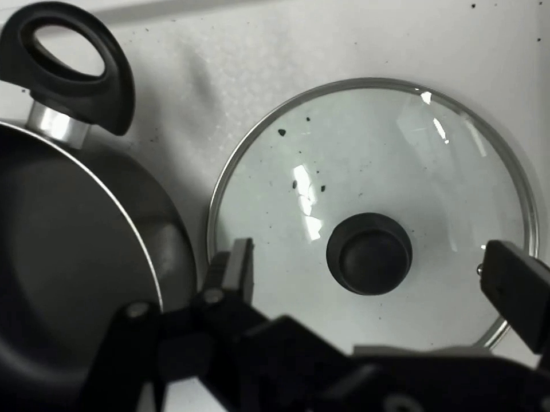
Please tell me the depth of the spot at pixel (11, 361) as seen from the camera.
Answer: 0.37 m
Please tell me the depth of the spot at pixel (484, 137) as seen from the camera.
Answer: 0.30 m
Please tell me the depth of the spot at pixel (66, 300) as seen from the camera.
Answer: 0.37 m
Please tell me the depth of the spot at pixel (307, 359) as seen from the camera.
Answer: 0.09 m
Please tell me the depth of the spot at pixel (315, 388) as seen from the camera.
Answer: 0.08 m
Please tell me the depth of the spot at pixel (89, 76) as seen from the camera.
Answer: 0.24 m
